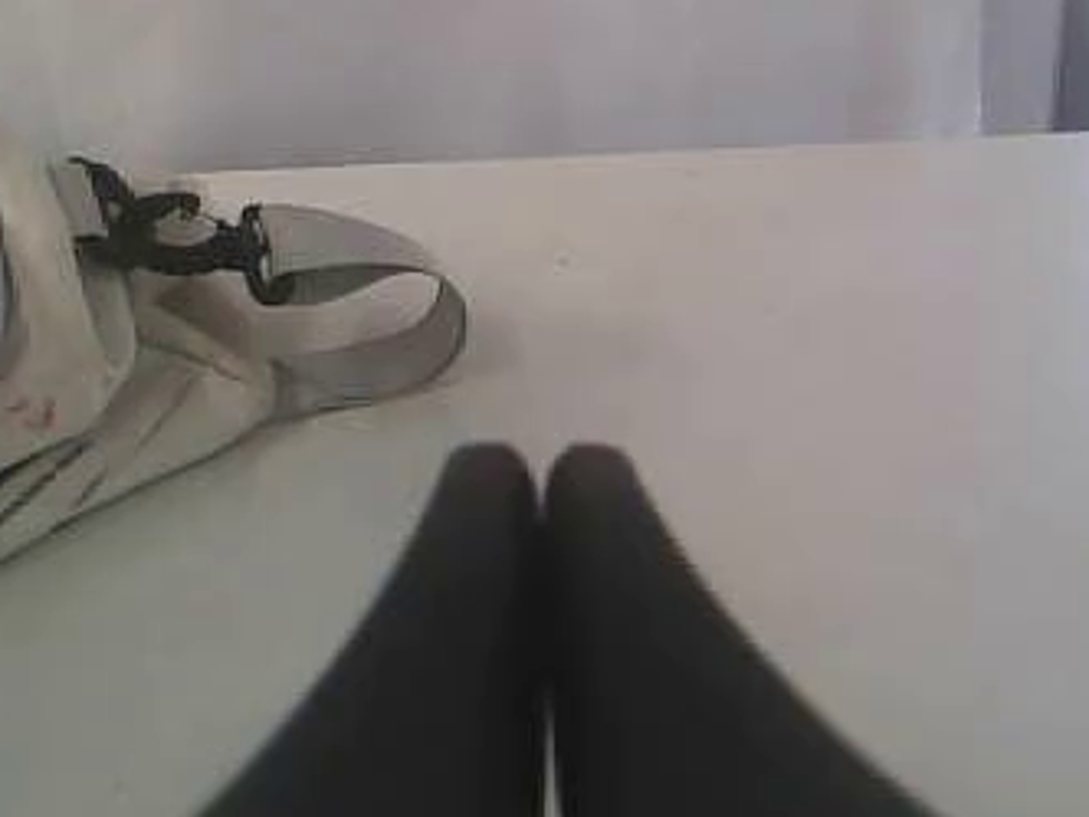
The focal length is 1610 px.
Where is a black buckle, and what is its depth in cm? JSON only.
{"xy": [234, 247], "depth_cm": 55.4}
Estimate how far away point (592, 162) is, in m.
0.762
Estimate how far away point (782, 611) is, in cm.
45.0
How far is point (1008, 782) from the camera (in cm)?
38.7
